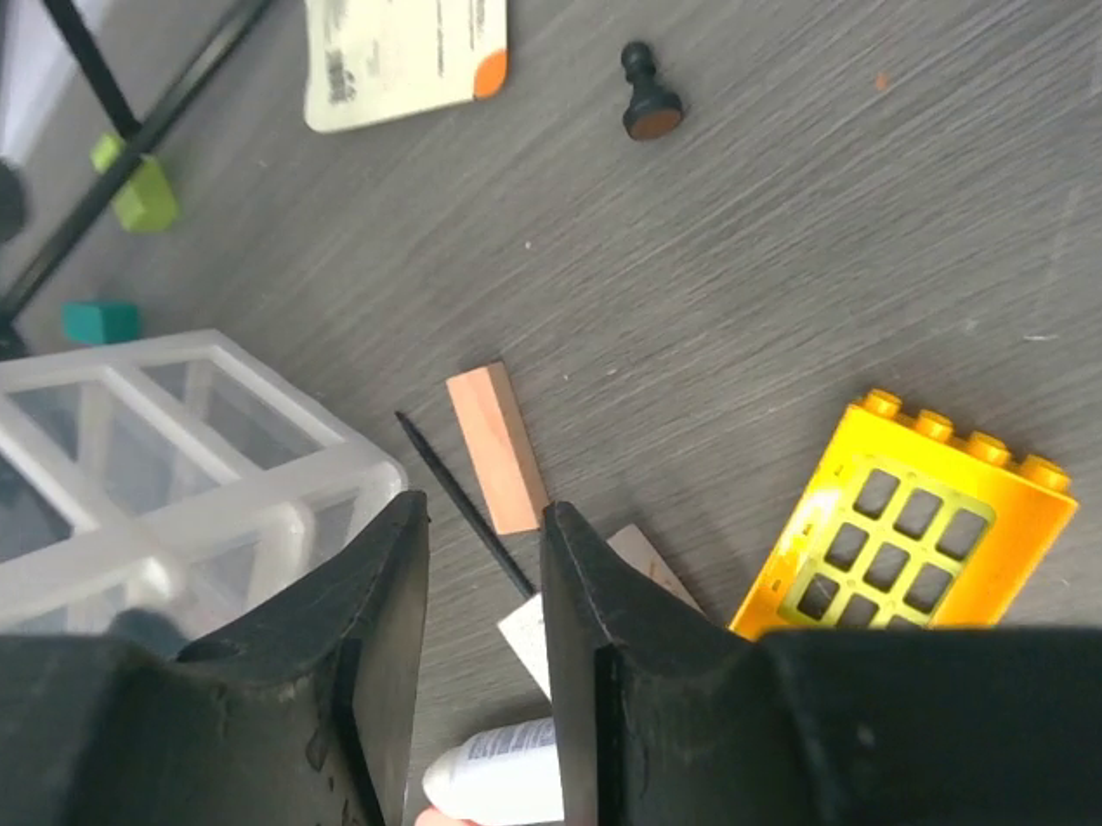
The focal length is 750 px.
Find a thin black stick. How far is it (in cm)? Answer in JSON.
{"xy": [410, 429], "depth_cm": 37.2}
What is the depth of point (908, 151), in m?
0.232
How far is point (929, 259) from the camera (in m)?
0.236
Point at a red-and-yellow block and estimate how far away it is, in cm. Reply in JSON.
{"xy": [875, 564], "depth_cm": 26.3}
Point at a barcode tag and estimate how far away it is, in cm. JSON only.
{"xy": [410, 59], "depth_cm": 32.0}
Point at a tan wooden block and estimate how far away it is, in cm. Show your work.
Position in the image: (481, 394)
Edges: (473, 369), (526, 529)
Size in the image = √((526 − 473)² + (529 − 369)²) = 169 px
Physical size ≈ 7.5 cm
Distance from the camera = focal length × physical size / size in the image = 750 × 7.5 / 169 = 33.3 cm
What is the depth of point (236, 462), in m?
0.345
